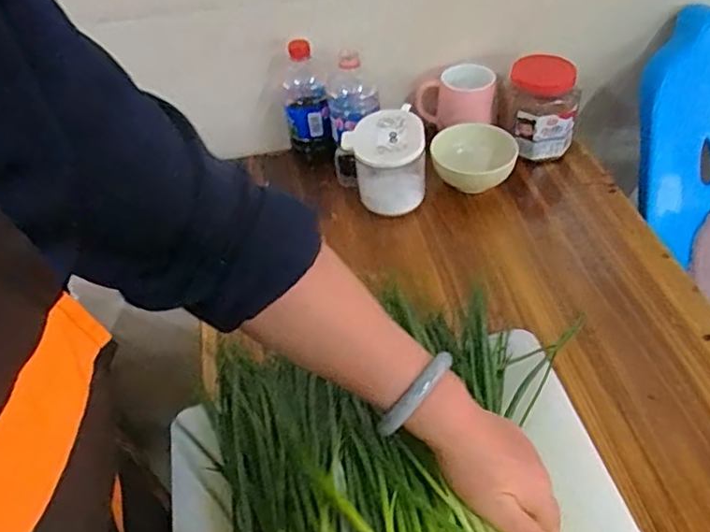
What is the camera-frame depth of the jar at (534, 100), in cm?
85.9
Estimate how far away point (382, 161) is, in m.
0.74
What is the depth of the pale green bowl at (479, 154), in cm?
83.3
